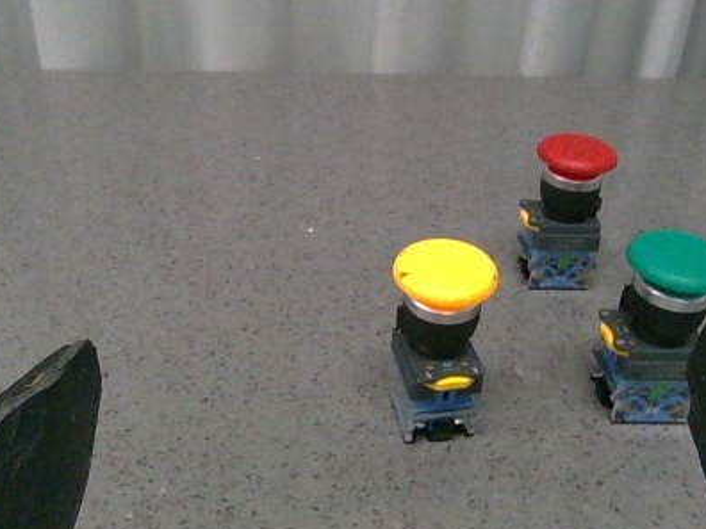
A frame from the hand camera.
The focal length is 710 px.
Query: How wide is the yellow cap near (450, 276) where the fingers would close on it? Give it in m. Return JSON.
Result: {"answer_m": 0.038}
